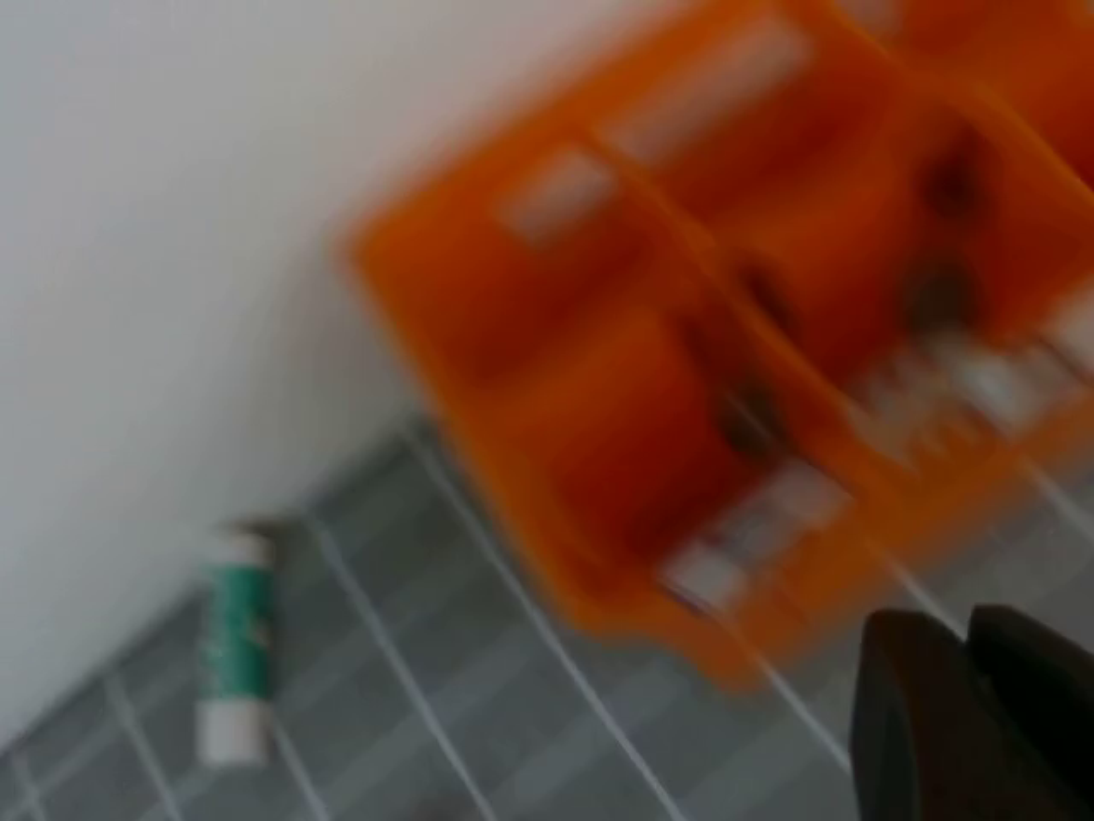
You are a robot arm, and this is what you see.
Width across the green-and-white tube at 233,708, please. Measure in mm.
24 millimetres.

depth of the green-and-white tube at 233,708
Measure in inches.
14.7 inches.

